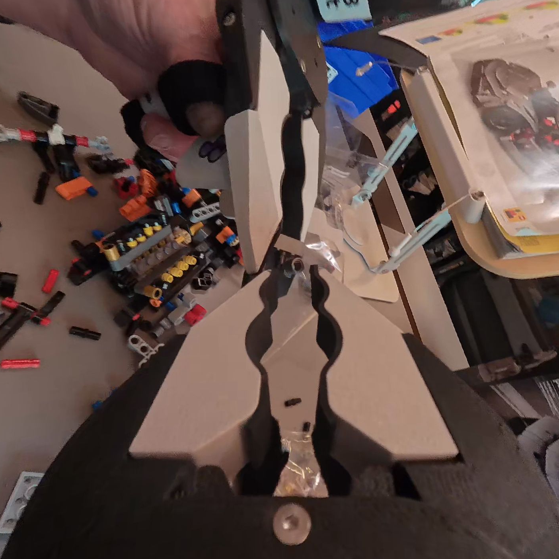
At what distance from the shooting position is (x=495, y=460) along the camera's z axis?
5.8 centimetres

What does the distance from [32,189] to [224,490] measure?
24.7cm

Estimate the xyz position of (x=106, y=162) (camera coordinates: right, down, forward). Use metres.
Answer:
(-0.132, -0.088, 0.261)

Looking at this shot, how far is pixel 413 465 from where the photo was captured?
5.8 centimetres

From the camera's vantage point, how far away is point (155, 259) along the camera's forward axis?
0.228 m

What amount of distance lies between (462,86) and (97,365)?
0.443m

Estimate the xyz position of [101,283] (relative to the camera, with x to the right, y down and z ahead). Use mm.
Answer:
(-120, 4, 223)

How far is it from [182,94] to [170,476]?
156mm

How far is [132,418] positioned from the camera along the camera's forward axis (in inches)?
2.72

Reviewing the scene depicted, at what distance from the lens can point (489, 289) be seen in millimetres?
1209

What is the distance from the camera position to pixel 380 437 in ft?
0.206

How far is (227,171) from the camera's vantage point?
15.2cm

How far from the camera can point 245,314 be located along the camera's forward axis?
10.2 cm

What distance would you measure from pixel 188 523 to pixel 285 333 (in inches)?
10.34

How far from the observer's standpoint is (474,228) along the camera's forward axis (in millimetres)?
304

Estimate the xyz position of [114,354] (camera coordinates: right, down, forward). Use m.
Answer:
(-0.105, 0.050, 0.208)

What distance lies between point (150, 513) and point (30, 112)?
29.2cm

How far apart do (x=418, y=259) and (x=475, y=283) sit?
810 mm
